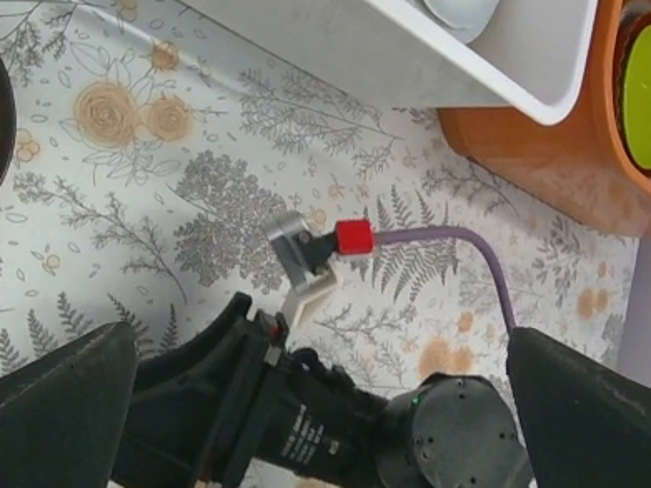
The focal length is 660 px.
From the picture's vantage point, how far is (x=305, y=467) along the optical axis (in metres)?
0.349

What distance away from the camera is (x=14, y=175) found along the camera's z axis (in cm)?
36.2

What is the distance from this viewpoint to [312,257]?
34.5cm

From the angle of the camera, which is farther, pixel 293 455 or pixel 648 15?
pixel 648 15

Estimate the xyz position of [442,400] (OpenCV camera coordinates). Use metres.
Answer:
(0.055, 0.073, 0.304)

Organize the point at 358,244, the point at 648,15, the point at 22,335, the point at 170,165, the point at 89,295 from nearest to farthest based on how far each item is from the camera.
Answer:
the point at 358,244 → the point at 22,335 → the point at 89,295 → the point at 170,165 → the point at 648,15

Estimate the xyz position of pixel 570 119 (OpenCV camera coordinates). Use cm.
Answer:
(17.7, -9.0, 47.4)

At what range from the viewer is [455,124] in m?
0.575

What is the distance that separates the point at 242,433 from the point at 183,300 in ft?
0.435

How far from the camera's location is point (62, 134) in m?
0.378

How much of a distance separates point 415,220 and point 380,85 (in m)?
0.166

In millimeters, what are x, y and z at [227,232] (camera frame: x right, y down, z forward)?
(-68, -8, 453)

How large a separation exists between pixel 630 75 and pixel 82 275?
0.560 meters

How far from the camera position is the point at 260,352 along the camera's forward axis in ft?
1.054

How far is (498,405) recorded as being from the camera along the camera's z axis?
309 mm

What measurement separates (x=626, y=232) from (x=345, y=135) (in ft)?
1.210

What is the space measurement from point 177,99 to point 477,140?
0.878 ft

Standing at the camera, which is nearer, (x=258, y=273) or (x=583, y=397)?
(x=583, y=397)

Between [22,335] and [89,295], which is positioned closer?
[22,335]

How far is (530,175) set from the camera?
1.910 feet

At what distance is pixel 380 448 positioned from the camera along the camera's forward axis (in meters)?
0.333

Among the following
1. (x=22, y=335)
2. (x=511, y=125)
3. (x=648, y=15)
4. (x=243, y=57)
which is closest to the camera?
(x=22, y=335)

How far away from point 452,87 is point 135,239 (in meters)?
0.217
